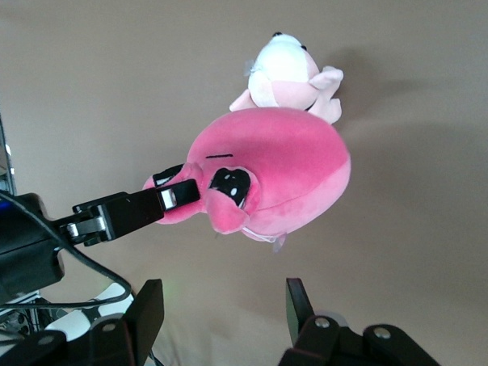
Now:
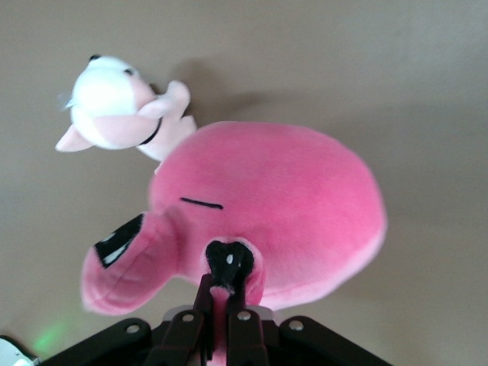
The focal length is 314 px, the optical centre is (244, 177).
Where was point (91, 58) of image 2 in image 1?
[275, 34]
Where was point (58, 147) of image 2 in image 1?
[231, 108]
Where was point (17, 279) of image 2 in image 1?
[146, 234]
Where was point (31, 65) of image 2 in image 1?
[201, 50]
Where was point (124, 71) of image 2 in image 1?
[301, 46]
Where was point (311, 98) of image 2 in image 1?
[469, 87]
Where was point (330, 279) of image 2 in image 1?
moved
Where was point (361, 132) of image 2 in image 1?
out of view
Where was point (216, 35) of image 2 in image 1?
[376, 25]
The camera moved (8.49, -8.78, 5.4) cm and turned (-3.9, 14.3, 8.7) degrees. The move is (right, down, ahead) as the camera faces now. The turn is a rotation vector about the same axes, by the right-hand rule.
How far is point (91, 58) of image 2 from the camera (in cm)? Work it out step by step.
Match in image 1: (275, 34)
Lens distortion: small
With the camera's turn undone = (275, 34) rotated by (3.9, -14.3, -8.7) degrees = (171, 8)
Shift in x = 171 − 91 = 80 px
Pixels from centre = 171 − 244 = -73 px
Depth = (focal length × move right − pixels from centre × move ahead) / shift = (314 × 8.49 − (-73) × 5.4) / 80 = (2665.86 − (-394.2)) / 80 = 3060.06 / 80 = 38.3 cm
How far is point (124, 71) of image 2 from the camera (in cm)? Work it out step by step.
Match in image 1: (301, 46)
Lens distortion: small
With the camera's turn undone = (301, 46) rotated by (3.9, -14.3, -8.7) degrees = (200, 20)
Shift in x = 200 − 124 = 76 px
Pixels from centre = 200 − 244 = -44 px
Depth = (focal length × move right − pixels from centre × move ahead) / shift = (314 × 8.49 − (-44) × 5.4) / 76 = (2665.86 − (-237.6)) / 76 = 2903.46 / 76 = 38.2 cm
